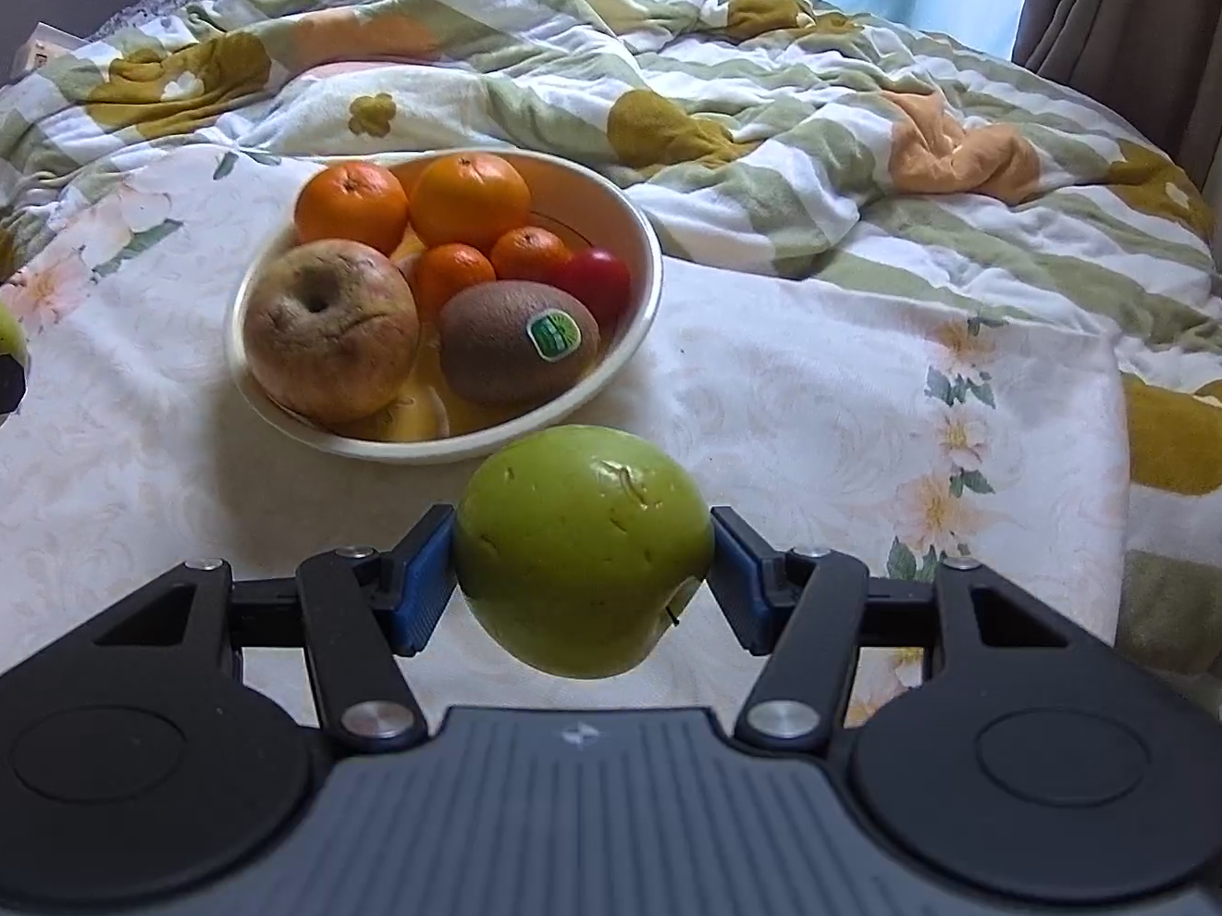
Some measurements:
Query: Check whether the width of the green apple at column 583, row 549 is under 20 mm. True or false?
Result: false
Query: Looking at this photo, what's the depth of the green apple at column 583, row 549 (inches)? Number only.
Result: 4.2
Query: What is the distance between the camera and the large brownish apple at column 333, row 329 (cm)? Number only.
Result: 23.2
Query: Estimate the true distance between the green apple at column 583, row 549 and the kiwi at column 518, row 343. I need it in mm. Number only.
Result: 150
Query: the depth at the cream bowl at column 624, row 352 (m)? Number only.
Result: 0.257
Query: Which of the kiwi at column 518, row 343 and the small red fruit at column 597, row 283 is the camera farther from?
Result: small red fruit
